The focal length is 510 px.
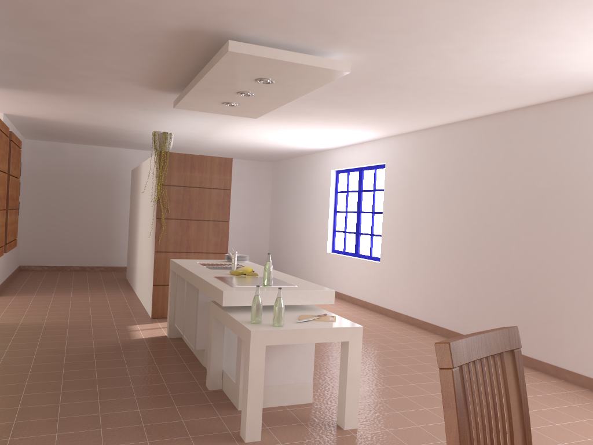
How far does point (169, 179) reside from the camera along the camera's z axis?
20.2 ft

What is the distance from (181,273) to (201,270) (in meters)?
0.38

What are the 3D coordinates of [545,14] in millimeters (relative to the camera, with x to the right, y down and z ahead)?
(1375, -1148, 2839)

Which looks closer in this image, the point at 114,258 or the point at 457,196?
the point at 457,196

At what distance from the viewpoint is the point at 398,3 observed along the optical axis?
2789 mm

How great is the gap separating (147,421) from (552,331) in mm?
3564

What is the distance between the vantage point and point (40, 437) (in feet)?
9.43

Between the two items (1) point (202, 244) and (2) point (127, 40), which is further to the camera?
(1) point (202, 244)

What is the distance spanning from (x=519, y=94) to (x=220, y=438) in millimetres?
3763

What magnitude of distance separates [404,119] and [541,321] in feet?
8.59

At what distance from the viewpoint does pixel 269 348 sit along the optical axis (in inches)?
138

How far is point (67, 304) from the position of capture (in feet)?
22.1

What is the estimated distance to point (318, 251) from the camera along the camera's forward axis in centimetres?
927

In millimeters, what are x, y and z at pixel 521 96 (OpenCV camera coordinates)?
(2030, -1136, 4633)

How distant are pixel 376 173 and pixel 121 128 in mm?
3929

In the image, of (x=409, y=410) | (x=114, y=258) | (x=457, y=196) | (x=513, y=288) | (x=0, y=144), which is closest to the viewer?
(x=409, y=410)

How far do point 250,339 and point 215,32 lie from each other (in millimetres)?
1997

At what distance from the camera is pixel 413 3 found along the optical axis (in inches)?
110

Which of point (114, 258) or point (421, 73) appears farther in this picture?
point (114, 258)

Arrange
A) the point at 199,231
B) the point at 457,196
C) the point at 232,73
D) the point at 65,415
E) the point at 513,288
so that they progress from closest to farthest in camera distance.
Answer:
the point at 65,415, the point at 232,73, the point at 513,288, the point at 457,196, the point at 199,231

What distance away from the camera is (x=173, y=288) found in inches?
207

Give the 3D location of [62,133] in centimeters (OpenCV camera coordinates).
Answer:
(-394, -150, 867)

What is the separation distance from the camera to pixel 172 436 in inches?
117
